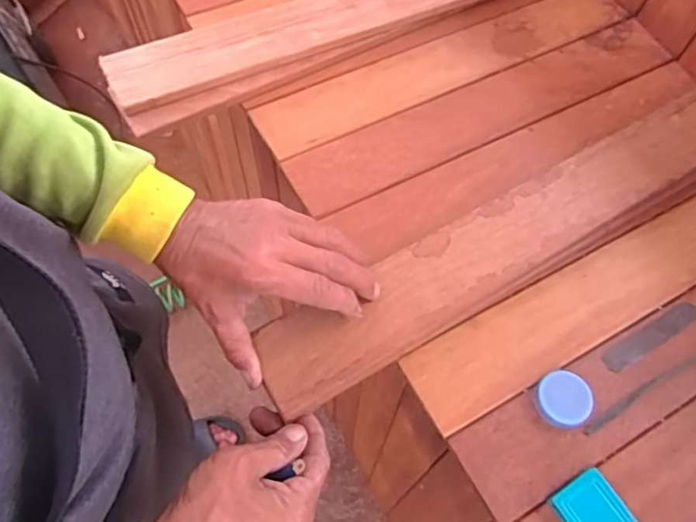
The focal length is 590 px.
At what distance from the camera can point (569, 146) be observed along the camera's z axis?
528 mm

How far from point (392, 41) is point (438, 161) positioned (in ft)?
0.485

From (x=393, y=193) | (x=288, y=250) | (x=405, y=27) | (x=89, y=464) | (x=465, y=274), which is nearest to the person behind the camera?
(x=89, y=464)

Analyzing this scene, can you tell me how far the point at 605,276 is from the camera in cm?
47.0

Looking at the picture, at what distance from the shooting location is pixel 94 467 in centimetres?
32.1

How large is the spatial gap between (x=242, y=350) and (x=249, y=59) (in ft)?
0.930

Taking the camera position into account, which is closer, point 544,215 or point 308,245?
point 308,245

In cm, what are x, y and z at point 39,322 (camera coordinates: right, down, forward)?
(-13.3, 2.7, 26.0)

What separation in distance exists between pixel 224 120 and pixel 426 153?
0.326 meters

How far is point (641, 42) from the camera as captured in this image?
0.596 metres

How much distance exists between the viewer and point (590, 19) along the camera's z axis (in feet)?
1.998

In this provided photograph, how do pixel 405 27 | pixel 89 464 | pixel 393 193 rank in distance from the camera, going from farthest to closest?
pixel 405 27, pixel 393 193, pixel 89 464

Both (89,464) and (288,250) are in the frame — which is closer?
(89,464)

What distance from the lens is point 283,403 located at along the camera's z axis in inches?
15.34

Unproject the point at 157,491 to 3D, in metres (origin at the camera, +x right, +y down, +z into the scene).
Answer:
(-0.132, 0.161, 0.418)

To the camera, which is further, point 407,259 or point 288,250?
point 407,259

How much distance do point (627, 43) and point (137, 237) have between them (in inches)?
20.41

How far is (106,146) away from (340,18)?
0.291 meters

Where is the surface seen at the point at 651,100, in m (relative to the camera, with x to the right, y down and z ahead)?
(0.295, -0.155, 0.558)

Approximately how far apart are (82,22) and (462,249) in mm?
1754

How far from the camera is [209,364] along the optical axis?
128.9 cm

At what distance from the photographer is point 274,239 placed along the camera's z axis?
376mm

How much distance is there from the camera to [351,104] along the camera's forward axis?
0.547m
